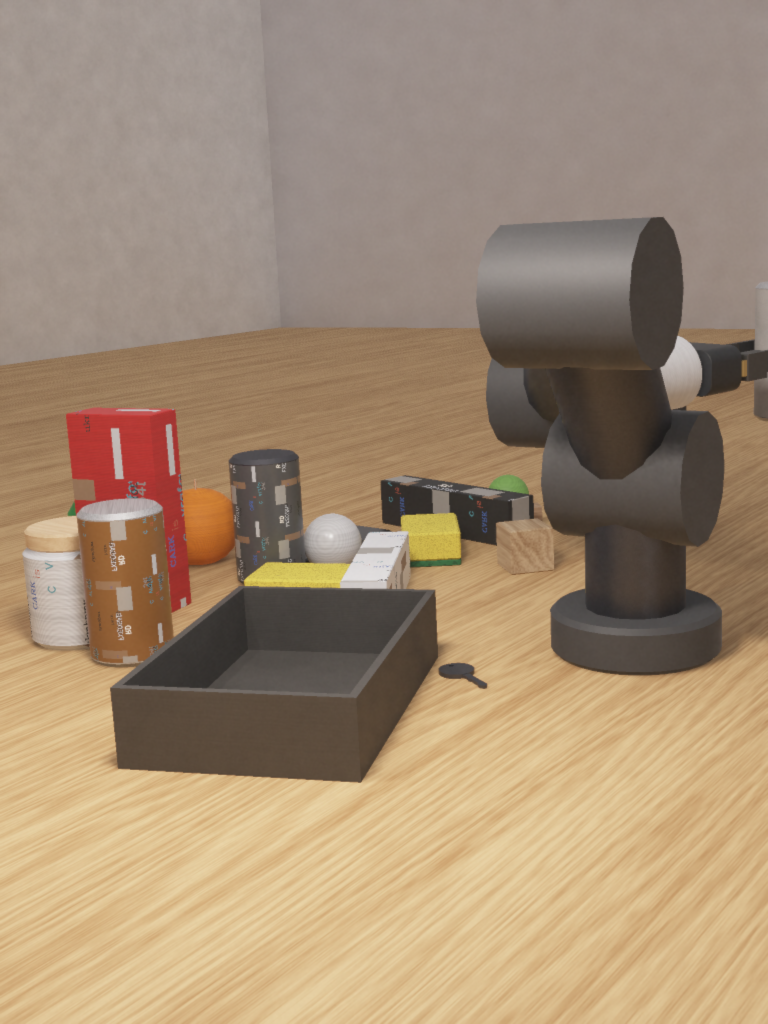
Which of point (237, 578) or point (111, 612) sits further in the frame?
point (237, 578)

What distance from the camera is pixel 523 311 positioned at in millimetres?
831

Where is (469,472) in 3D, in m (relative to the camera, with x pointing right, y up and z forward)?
(0.114, 0.053, 1.735)

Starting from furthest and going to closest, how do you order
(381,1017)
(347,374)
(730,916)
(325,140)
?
1. (325,140)
2. (347,374)
3. (730,916)
4. (381,1017)

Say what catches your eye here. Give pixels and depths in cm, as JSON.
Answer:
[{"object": "can", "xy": [125, 580], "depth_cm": 98.8}, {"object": "bin", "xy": [284, 659], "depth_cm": 99.7}]

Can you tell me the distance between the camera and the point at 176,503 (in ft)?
3.755

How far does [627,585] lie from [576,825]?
275mm

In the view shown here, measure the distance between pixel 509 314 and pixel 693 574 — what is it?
1.462 ft

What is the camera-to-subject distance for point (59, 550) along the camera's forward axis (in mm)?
1035

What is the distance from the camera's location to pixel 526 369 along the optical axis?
3.281ft

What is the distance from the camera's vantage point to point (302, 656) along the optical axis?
1.002 meters

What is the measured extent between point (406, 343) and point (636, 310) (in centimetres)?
297.6

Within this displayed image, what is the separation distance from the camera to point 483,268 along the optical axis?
843 mm

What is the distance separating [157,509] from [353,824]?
1.208 ft

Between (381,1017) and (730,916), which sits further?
(730,916)

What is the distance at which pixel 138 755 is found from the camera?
31.76 inches

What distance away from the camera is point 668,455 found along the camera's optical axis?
0.900 metres

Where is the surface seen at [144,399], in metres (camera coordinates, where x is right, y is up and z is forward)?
(-0.503, 0.236, 2.724)
